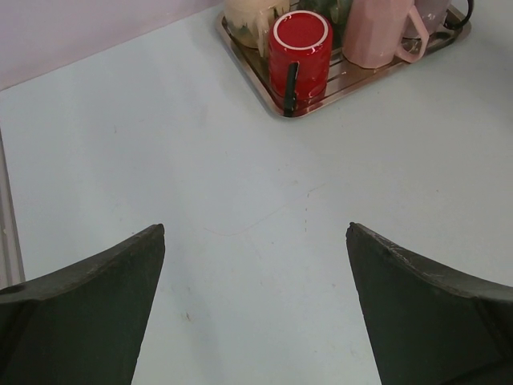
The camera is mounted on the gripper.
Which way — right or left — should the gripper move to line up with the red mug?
right
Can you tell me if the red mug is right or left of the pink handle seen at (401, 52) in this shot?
left
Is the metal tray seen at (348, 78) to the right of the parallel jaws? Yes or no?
yes
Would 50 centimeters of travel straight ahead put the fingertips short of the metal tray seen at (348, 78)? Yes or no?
no
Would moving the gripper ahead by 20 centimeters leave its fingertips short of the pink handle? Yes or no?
yes
